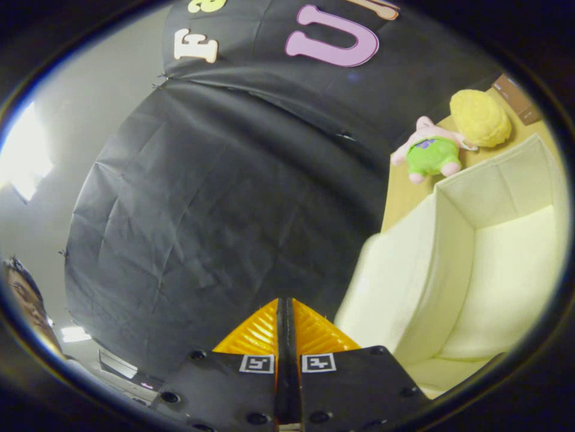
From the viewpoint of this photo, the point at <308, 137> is 79 cm away.
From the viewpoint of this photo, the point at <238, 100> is 78 cm away.
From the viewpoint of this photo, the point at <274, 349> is 7 cm away.
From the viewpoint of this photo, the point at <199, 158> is 78 cm away.
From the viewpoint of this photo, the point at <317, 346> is 8 cm away.
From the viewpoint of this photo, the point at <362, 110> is 63 cm away.
